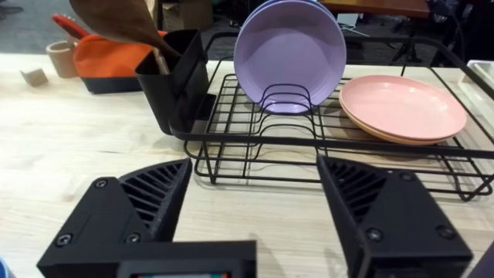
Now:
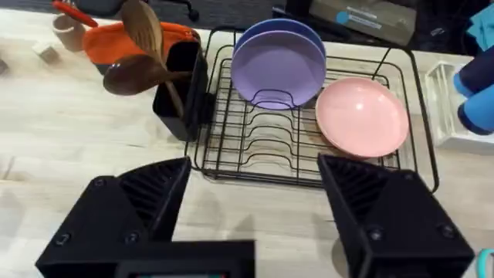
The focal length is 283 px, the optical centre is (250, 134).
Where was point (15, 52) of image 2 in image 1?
[2, 80]
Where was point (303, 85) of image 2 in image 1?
[320, 79]
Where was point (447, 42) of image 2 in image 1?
hidden
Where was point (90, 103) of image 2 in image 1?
[68, 115]
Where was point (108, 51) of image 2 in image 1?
[101, 63]
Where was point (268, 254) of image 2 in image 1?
out of view
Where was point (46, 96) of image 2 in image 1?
[19, 111]
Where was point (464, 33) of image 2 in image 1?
hidden
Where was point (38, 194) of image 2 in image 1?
out of view
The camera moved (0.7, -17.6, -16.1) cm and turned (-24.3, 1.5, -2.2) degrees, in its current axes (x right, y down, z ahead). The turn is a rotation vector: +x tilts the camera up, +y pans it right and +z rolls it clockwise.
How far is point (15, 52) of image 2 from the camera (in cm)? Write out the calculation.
Same point in image 1: (2, 80)
Lens distortion: small
Without the rotation = (2, 80) rotated by (24.3, -1.5, 2.2) degrees = (-62, -82)
Parallax in y = -82 − 52 = -134 px
Pixels from centre = -82 − 134 = -216 px
Depth = (focal length × move down − pixels from centre × move ahead) / parallax = (283 × (-17.6) − (-216) × (-16.1)) / (-134) = (-4980.8 − 3477.6) / (-134) = -8458.4 / (-134) = 63.1 cm
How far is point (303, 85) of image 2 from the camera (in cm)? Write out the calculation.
Same point in image 1: (320, 79)
Lens distortion: small
Without the rotation = (320, 79) rotated by (24.3, -1.5, 2.2) degrees = (330, -62)
Parallax in y = -62 − 85 = -147 px
Pixels from centre = -62 − 134 = -196 px
Depth = (focal length × move down − pixels from centre × move ahead) / parallax = (283 × (-17.6) − (-196) × (-16.1)) / (-147) = (-4980.8 − 3155.6) / (-147) = -8136.4 / (-147) = 55.3 cm
